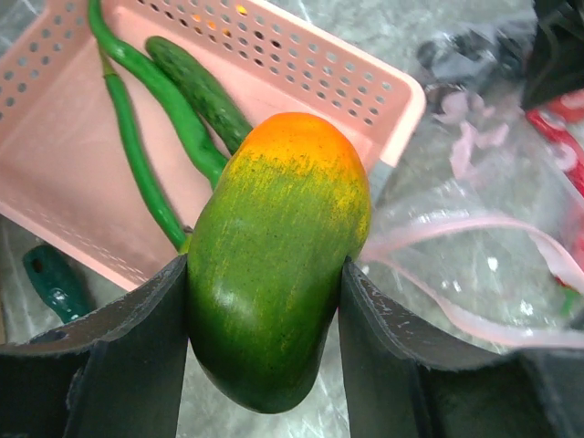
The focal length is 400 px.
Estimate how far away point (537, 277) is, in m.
0.320
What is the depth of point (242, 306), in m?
0.115
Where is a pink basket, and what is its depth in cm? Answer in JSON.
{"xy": [12, 131], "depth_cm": 32.2}
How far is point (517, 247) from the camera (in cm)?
32.6
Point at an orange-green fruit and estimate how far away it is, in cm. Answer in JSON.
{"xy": [283, 224], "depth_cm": 12.2}
